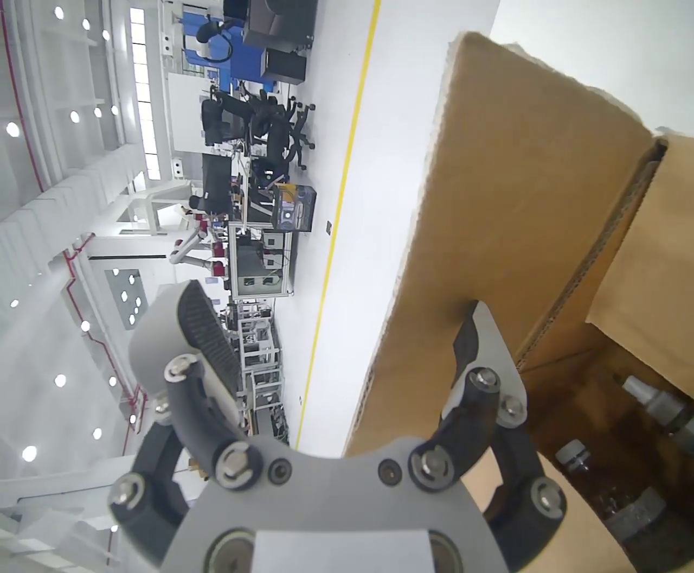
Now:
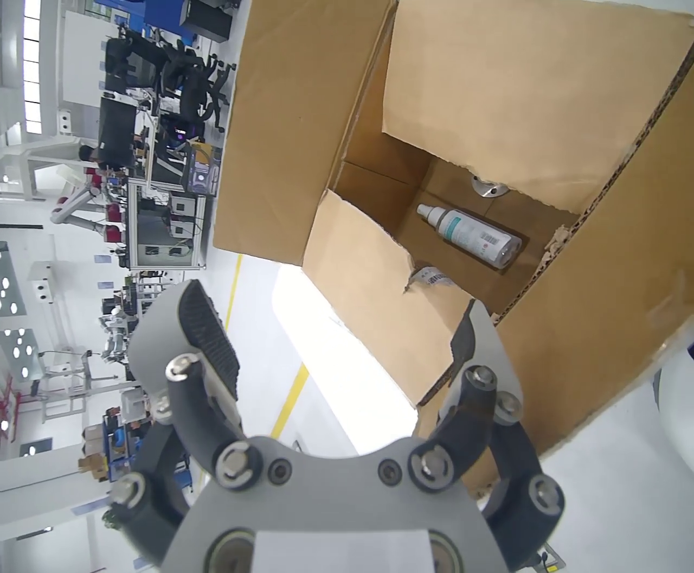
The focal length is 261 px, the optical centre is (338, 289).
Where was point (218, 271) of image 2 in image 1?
[305, 297]
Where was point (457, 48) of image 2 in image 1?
out of view
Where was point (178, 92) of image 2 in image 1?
[264, 138]
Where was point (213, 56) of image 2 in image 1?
[292, 99]
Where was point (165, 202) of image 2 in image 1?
[258, 237]
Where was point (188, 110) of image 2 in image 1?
[274, 155]
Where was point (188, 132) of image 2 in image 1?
[275, 172]
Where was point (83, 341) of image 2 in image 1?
hidden
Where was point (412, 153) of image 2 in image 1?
hidden
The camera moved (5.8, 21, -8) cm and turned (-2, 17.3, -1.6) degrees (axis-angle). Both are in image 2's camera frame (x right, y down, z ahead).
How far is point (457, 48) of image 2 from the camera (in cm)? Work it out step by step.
Match in image 1: out of view, so can't triangulate
Depth ≈ 18.9 cm
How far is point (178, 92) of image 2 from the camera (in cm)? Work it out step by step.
Match in image 1: (264, 138)
Lens distortion: too large to triangulate
Depth ≈ 304.4 cm
